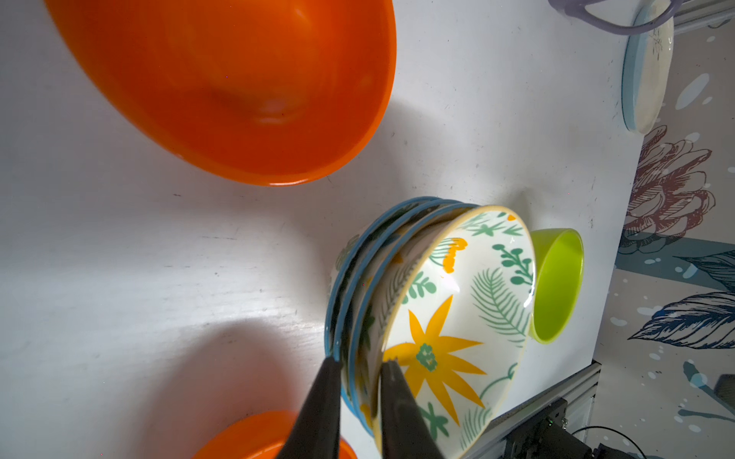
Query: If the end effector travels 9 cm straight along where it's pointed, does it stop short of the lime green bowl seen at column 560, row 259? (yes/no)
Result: yes
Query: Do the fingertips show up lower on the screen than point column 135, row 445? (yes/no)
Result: No.
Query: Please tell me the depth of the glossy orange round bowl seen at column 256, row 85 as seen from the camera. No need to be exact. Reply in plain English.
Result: Maybe 13 cm.
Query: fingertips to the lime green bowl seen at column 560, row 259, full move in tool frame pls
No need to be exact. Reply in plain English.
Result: It's 22 cm right, 7 cm down and 17 cm forward.
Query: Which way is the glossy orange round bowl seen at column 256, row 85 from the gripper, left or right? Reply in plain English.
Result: left
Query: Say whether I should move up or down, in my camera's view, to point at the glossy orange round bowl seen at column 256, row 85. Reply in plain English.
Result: Go up.
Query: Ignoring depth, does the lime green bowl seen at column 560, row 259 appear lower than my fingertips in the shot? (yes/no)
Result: No.
